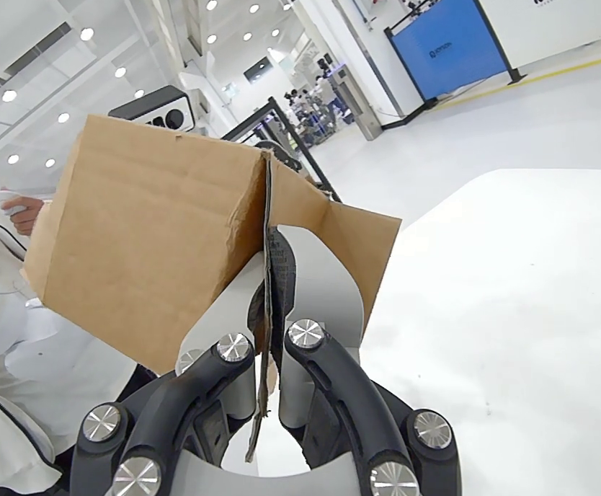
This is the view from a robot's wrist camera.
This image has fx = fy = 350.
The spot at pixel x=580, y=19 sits 251.7 centimetres from the camera.
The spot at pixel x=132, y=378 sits 78.9 centimetres from the camera.
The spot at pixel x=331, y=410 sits 7.7 centimetres from the camera.
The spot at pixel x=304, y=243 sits 11.0 centimetres from the camera.
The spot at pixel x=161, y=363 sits 12.2 centimetres from the camera.
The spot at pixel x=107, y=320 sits 13.1 centimetres from the camera.
